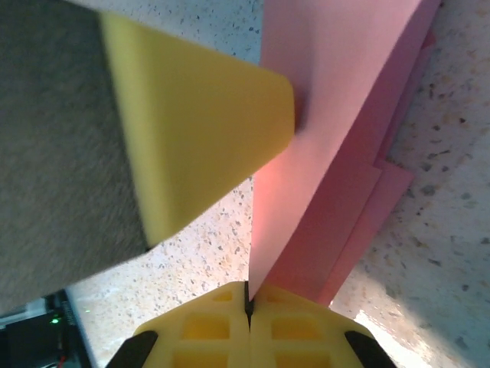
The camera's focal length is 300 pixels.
| the pink paper near (395, 179) vert. offset from the gripper's centerline, wrist cam | 3 cm up |
| the pink paper near (395, 179) horizontal offset from tool tip | 5 cm to the right |
